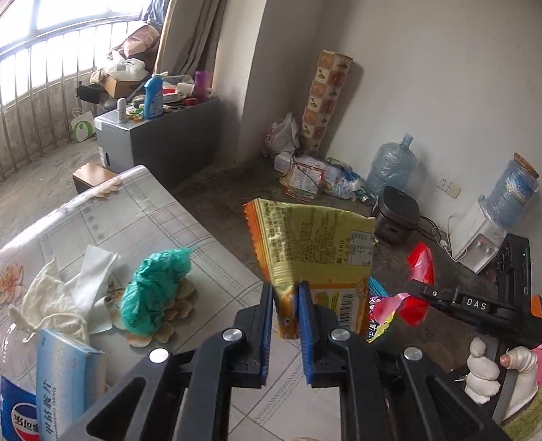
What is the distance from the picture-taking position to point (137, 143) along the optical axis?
31.11 inches

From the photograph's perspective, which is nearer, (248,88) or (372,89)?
(248,88)

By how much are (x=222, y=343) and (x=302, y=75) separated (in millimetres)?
1649

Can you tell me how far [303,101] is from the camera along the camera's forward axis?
1.41 metres

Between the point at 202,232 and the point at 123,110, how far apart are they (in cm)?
79.4

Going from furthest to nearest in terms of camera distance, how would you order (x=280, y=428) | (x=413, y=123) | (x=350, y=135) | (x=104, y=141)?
(x=350, y=135), (x=413, y=123), (x=104, y=141), (x=280, y=428)

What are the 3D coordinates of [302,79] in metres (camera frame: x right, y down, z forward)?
(0.198, -0.946, 1.368)

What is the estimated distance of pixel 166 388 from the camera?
0.05m

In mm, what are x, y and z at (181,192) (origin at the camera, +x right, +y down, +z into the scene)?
(-446, -142, 1119)

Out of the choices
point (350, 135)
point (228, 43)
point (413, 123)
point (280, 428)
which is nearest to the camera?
point (280, 428)

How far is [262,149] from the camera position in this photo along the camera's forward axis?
1496mm

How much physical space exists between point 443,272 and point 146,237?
1391 mm

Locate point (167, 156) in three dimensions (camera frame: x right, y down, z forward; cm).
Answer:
(-47.6, -29.6, 98.2)

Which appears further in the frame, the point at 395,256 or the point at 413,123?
the point at 413,123

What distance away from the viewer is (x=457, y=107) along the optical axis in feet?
3.16

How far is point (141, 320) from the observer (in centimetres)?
18.4

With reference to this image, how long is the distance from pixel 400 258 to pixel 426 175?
655mm

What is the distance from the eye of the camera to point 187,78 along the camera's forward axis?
3.432 ft

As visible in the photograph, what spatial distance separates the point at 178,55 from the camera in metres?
0.99

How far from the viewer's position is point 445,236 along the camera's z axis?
1.30 metres

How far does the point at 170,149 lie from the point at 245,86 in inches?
19.70

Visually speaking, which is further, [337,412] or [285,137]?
[285,137]

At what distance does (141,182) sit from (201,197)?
29.04 inches
